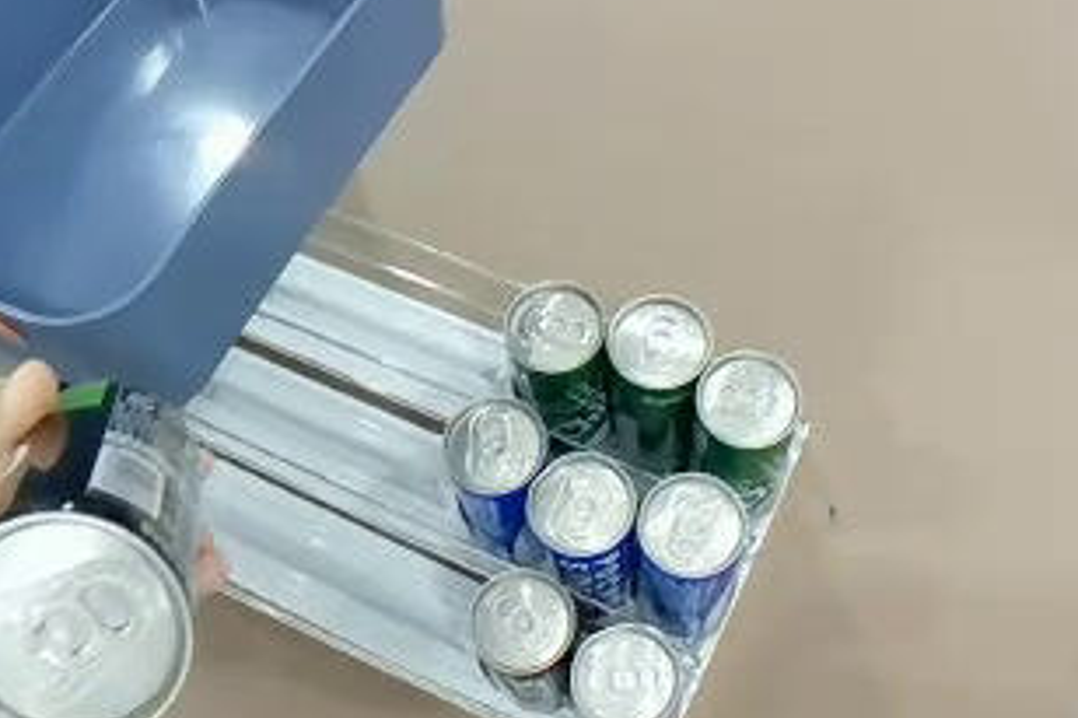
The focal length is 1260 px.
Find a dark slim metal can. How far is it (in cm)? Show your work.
Location: (558, 369)
Opposite edges: (512, 370), (606, 361)
Size in pixels = sqrt((606 - 512)^2 + (370 - 361)^2) = 94 px
Physical size: about 4.7 cm
Depth = focal length * physical size / size in pixels = 1260 * 4.7 / 94 = 63.0 cm
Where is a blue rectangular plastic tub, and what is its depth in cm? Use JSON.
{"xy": [99, 148], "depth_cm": 59.2}
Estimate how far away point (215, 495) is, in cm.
76.5
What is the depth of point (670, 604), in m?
0.636
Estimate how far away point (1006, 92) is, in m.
0.815
